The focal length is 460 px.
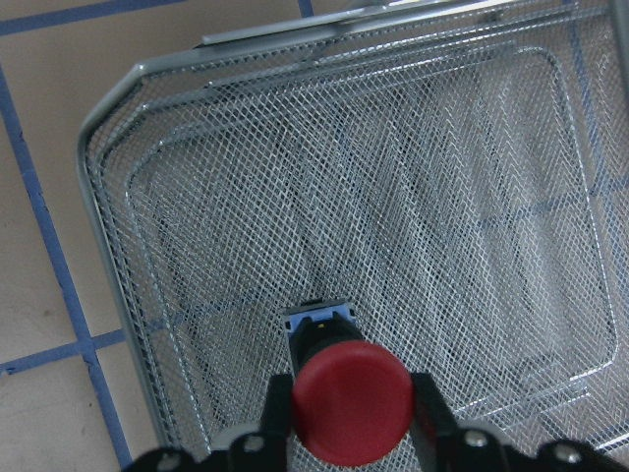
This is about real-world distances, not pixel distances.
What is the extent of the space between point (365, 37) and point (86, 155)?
128 millimetres

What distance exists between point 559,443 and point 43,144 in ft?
1.201

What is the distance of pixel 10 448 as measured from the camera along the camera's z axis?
0.345 m

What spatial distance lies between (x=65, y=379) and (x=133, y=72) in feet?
0.911

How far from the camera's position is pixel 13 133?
1.092 ft

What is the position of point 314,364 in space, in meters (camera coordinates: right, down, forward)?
(0.000, 0.039, 0.140)

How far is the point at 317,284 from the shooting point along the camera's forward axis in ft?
1.127

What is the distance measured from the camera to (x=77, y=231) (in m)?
0.346

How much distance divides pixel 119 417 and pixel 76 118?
0.233m

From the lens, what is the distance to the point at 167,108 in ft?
0.745

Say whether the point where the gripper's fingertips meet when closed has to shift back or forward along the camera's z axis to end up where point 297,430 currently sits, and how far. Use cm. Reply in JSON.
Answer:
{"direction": "back", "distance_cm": 2.3}

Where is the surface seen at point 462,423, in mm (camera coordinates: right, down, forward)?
(40, 52, 126)

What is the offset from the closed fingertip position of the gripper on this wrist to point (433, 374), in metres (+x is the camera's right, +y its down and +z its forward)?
(0.076, 0.045, 0.180)

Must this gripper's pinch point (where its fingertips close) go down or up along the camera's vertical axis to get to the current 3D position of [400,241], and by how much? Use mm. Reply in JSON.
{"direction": "up", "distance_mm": 54}

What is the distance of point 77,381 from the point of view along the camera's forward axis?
0.352 m

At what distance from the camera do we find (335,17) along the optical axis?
0.595 feet

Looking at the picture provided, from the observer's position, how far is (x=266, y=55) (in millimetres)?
190

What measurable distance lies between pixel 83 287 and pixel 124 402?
97mm

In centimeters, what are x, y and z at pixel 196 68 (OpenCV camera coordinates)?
(-4.8, -6.7, 18.3)

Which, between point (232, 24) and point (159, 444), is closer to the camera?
point (159, 444)

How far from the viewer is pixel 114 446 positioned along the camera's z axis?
0.361 meters

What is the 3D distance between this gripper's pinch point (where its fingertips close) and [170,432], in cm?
10.8

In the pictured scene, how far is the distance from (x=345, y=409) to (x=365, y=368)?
0.013 meters

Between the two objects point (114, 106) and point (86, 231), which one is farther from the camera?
point (86, 231)

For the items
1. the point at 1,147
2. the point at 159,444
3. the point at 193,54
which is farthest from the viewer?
the point at 1,147

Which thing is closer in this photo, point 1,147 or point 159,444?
point 159,444

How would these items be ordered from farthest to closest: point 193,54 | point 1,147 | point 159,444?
point 1,147, point 159,444, point 193,54
